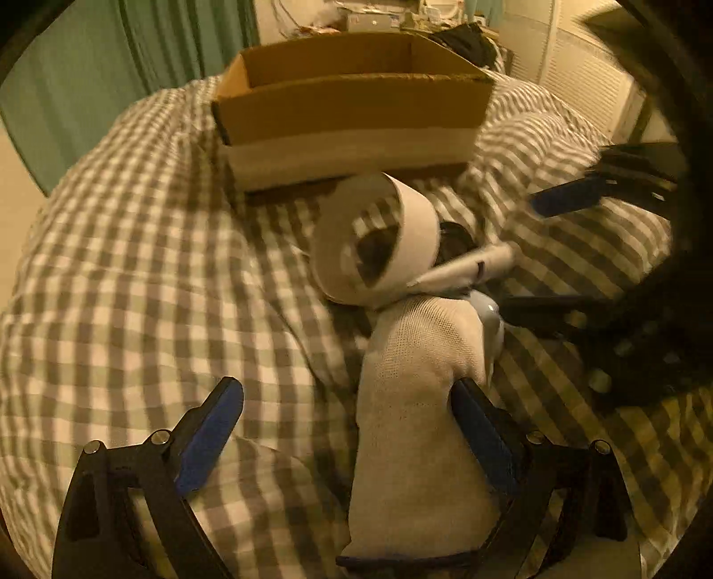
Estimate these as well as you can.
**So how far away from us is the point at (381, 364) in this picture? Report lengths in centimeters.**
11.1cm.

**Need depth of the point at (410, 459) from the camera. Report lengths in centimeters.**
9.3cm.

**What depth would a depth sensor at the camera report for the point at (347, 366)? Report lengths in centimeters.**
14.9cm.

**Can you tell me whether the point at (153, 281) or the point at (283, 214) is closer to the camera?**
The point at (153, 281).

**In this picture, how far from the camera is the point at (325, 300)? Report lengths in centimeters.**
17.0cm.

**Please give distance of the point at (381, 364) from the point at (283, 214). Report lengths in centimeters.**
16.2cm.

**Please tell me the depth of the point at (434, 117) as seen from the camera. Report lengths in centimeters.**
16.9cm.

